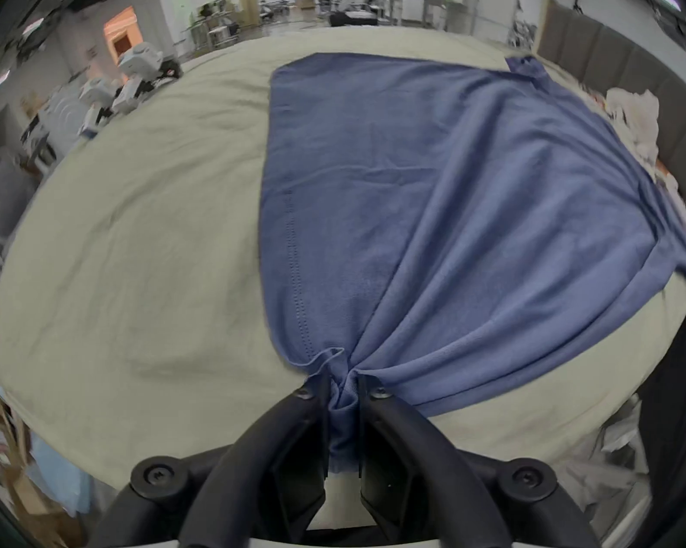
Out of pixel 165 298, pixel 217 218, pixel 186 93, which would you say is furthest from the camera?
pixel 186 93

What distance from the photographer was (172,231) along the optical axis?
0.488 feet

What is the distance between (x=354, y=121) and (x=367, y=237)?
0.117 m

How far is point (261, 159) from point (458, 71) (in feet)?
1.039

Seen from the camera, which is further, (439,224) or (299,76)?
(299,76)

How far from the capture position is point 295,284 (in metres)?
0.156

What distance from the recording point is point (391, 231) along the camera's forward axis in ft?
0.560

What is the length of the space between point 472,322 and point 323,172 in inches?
6.46

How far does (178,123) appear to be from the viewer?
9.65 inches

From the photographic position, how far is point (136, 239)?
5.89 inches

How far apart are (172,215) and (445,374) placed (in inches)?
8.76

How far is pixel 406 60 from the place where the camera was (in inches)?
10.57

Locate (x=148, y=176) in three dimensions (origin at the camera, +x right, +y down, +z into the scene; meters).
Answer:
(-0.202, -0.101, 0.189)

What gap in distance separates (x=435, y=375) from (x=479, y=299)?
5.9cm

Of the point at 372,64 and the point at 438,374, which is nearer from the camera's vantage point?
the point at 438,374

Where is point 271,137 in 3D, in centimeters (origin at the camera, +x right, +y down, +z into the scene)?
(-6.4, -12.3, 19.2)

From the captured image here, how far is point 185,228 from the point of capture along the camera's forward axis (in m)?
0.149

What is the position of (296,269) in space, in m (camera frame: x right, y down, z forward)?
(-0.031, -0.003, 0.160)

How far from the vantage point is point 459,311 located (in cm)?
14.8

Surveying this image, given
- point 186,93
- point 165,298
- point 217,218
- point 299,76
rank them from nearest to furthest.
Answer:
point 165,298 < point 217,218 < point 299,76 < point 186,93

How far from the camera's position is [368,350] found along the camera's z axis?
0.141m

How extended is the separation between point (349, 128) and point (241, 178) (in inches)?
4.05

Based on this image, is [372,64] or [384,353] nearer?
[384,353]
